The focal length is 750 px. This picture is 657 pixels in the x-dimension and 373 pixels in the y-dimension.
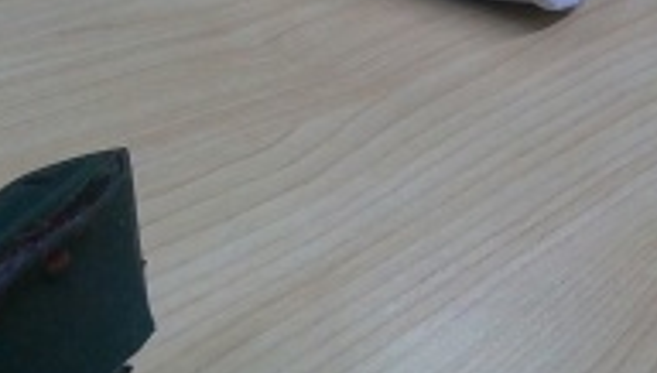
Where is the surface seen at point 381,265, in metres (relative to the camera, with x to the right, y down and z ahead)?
(0.013, 0.018, 0.176)

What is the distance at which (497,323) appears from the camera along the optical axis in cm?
16.2

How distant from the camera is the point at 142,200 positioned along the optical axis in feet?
0.65

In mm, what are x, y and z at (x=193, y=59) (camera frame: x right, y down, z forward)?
(-43, -42, 250)

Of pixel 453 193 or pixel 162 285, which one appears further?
pixel 453 193

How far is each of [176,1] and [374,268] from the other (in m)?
0.15

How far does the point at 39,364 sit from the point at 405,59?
0.19 metres

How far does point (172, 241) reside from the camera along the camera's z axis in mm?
185

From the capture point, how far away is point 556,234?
182 millimetres

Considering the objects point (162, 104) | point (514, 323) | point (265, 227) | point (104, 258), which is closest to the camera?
point (104, 258)

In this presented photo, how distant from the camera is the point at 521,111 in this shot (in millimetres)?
225

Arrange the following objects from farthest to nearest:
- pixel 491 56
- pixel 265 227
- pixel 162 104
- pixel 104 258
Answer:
pixel 491 56
pixel 162 104
pixel 265 227
pixel 104 258

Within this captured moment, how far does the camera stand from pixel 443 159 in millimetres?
207

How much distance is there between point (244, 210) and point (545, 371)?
84 mm

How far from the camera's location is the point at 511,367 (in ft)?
0.50

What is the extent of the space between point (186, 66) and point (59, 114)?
1.65 inches

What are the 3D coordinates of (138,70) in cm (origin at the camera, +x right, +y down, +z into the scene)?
(-6.0, -3.7, 24.6)

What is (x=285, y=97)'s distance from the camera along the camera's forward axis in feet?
0.76

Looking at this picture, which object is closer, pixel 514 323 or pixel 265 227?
pixel 514 323

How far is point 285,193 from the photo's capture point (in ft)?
0.65

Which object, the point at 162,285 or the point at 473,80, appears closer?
the point at 162,285

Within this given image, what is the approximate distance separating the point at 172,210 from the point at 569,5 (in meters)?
0.16
